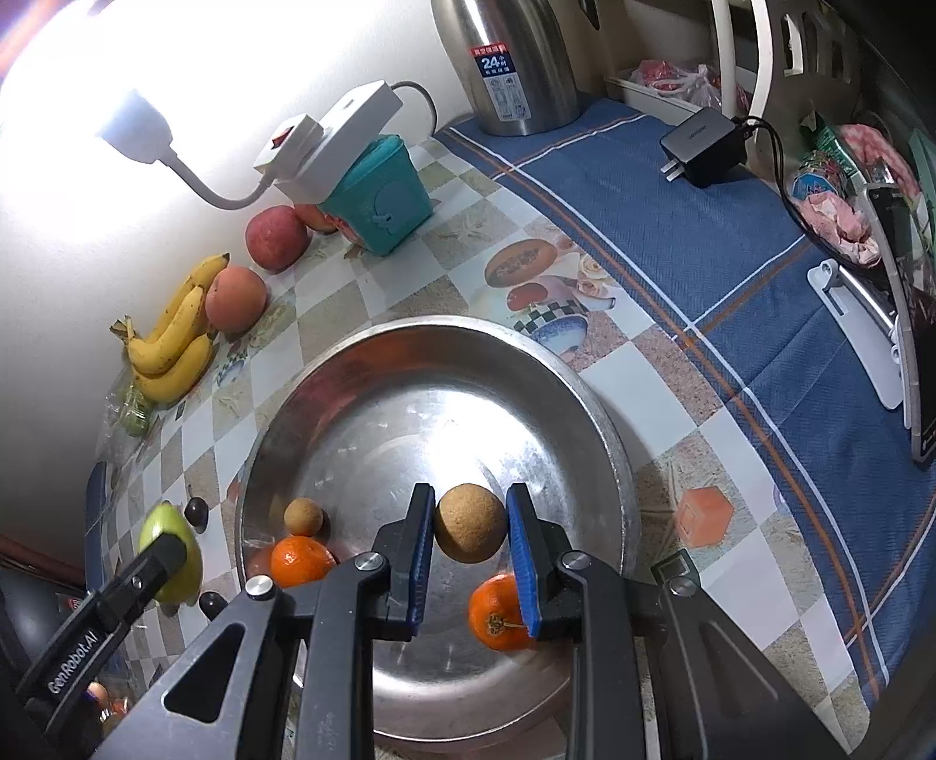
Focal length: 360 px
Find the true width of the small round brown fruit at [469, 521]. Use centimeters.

about 2.4 centimeters

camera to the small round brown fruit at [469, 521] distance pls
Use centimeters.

about 10.5 centimeters

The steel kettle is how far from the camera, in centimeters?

about 27.6 centimeters

